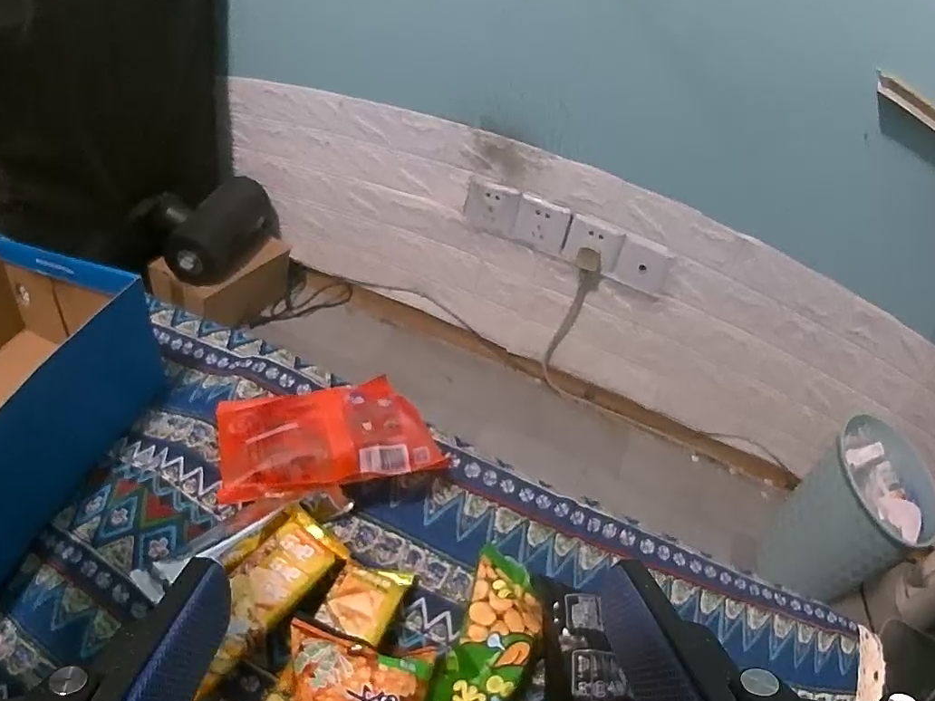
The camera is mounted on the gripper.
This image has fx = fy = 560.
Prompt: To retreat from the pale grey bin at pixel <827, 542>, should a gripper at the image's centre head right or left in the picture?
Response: left

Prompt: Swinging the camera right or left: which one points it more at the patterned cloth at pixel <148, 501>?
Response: left

